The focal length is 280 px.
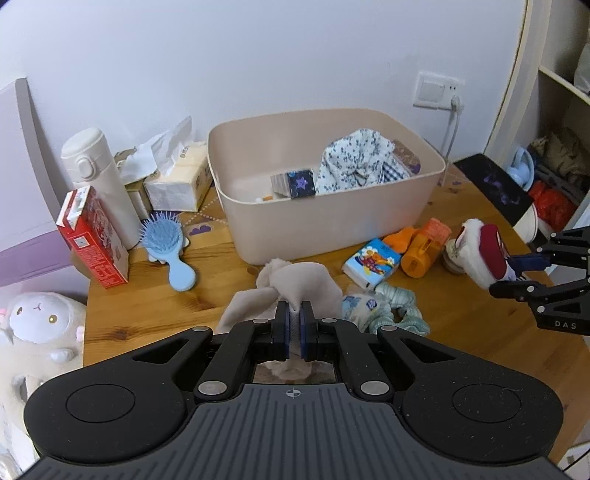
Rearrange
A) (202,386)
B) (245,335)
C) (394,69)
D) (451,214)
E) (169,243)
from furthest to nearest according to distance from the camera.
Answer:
(394,69), (451,214), (169,243), (245,335), (202,386)

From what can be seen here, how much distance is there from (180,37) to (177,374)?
18.58 inches

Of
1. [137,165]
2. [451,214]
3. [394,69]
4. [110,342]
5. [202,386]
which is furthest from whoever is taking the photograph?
[394,69]

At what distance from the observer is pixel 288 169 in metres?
0.467

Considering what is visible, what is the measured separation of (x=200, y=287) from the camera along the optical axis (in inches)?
12.92

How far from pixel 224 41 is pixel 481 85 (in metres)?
0.682

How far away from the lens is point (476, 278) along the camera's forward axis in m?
0.214

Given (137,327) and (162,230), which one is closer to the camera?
(137,327)

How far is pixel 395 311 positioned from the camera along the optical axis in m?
0.303

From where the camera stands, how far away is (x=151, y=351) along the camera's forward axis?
7.5cm

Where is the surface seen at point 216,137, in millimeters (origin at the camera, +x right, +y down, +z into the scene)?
(-110, -151, 368)

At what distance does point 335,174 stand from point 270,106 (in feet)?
0.760

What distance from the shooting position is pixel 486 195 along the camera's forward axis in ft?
1.893

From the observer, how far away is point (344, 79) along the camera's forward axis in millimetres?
473

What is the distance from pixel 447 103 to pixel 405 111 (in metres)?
0.143

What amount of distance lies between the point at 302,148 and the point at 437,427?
450mm

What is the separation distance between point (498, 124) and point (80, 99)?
1107 millimetres

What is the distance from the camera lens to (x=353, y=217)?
0.308 meters

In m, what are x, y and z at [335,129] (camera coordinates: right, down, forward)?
(0.072, -0.191, 0.438)

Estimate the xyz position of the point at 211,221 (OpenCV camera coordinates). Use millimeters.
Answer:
(-122, -30, 402)

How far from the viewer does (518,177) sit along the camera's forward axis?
2.408 ft

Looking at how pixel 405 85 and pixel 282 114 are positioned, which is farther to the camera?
pixel 405 85

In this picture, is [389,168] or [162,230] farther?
[162,230]
